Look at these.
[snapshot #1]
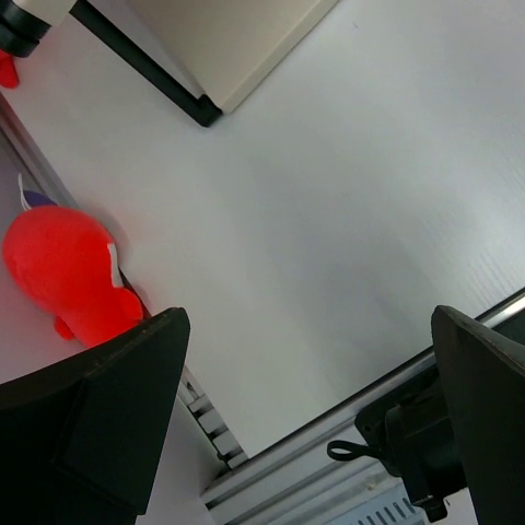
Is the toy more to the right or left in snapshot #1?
left
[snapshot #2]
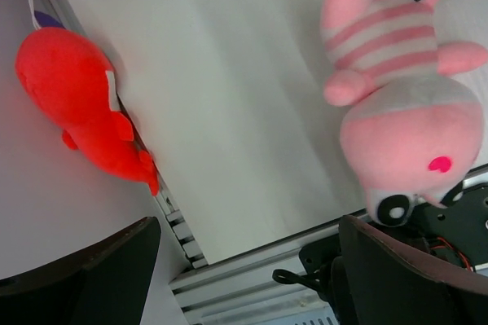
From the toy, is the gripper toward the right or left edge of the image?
right
